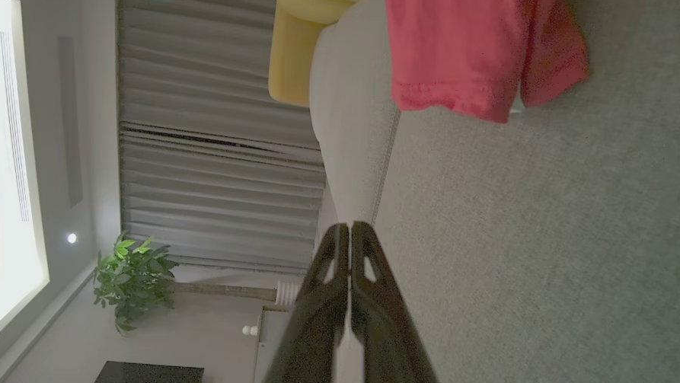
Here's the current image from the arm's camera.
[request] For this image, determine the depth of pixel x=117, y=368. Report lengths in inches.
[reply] 105.8 inches
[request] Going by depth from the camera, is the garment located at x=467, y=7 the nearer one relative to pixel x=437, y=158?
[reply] Yes
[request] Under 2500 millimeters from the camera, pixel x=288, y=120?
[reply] No
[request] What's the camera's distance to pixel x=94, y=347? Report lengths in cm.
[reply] 289.4 centimeters
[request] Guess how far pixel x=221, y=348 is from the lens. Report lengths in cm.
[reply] 311.6 centimeters
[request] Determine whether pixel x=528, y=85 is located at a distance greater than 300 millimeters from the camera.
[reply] No
